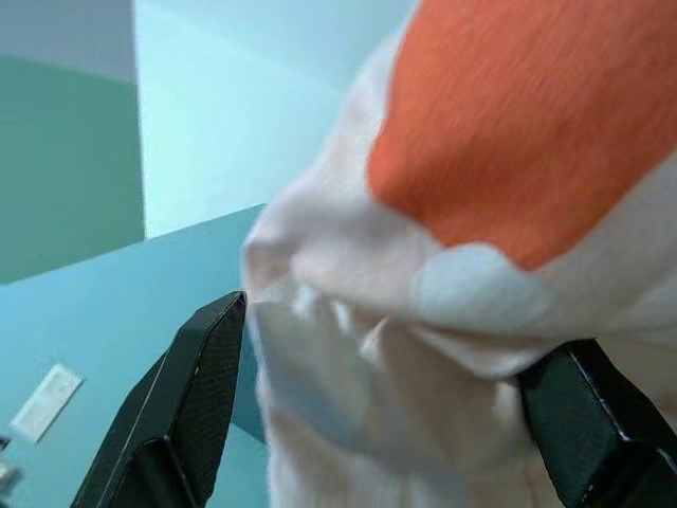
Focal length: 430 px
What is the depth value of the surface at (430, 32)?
2.6 in.
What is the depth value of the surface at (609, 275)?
2.5 in.
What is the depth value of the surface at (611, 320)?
2.7 in.
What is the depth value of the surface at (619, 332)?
2.9 in.
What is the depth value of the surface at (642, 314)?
2.7 in.
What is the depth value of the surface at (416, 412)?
3.5 in.
